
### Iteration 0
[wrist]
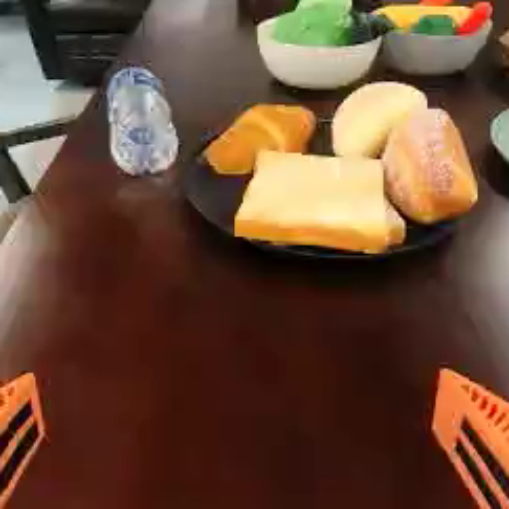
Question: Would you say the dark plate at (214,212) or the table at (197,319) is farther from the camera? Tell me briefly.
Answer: Looks like the dark plate.

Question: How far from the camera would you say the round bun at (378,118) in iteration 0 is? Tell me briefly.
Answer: About 470 millimeters from the camera.


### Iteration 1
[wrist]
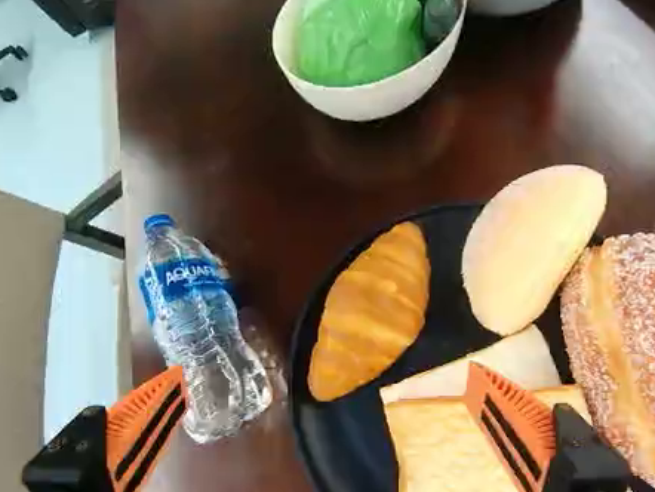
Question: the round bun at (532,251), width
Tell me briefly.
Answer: Somewhere near 60 millimeters.


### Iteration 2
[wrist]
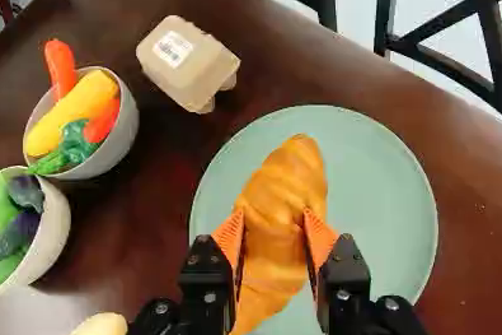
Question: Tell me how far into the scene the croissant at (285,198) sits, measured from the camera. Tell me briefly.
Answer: Around 189 millimeters.


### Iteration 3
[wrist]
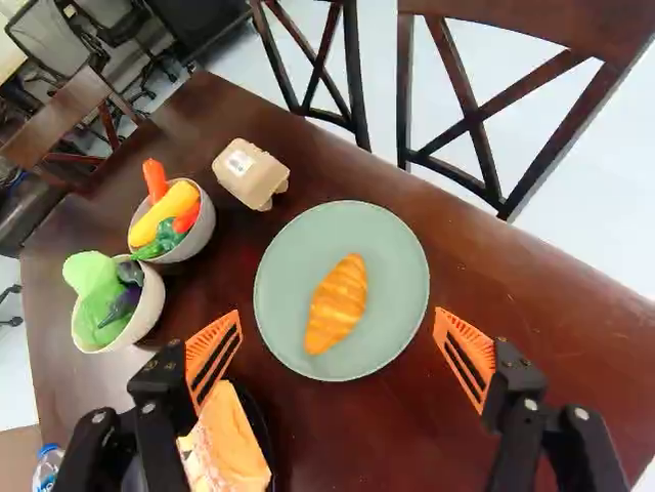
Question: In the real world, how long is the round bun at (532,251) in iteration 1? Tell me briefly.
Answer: Looks like 106 millimeters.

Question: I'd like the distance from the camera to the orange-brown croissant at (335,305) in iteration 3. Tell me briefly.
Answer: It's roughly 302 millimeters from the lens.

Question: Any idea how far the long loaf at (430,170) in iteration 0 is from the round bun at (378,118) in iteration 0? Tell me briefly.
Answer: approx 108 millimeters

